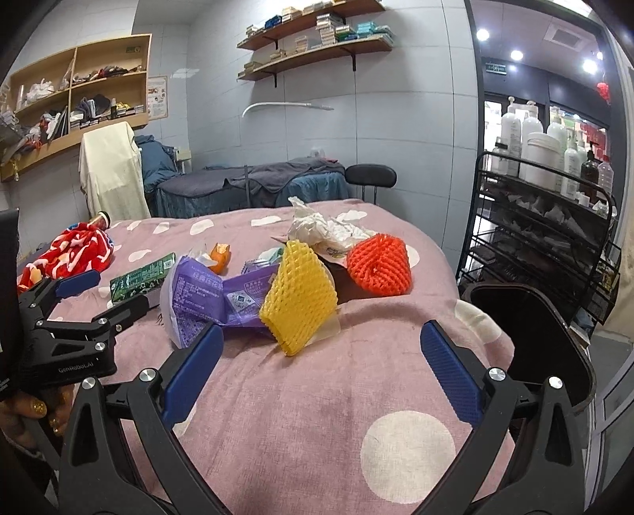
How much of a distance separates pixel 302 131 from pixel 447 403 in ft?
5.815

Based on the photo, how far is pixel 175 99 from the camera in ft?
7.114

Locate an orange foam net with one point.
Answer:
(378, 263)

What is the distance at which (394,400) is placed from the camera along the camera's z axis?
0.484 ft

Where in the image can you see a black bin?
(531, 316)

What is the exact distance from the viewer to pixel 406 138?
3.945ft

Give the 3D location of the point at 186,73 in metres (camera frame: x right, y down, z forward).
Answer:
(-1.713, -2.324, 2.087)

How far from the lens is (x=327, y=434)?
0.124 meters

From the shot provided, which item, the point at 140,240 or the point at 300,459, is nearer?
the point at 300,459

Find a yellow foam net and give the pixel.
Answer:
(297,297)

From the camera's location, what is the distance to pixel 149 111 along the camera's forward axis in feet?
6.451

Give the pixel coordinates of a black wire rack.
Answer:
(554, 237)

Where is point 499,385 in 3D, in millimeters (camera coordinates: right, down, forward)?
(61, 44, 58)

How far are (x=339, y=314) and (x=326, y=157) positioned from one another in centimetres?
148.9

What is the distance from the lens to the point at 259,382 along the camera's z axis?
17.0cm

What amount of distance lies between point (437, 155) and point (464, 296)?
1075 millimetres

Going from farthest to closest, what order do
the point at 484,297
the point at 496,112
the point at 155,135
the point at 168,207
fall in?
1. the point at 496,112
2. the point at 155,135
3. the point at 168,207
4. the point at 484,297

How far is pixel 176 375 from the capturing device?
0.230ft

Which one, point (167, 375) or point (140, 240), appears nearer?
point (167, 375)

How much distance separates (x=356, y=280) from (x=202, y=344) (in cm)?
20.1

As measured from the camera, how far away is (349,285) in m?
0.294
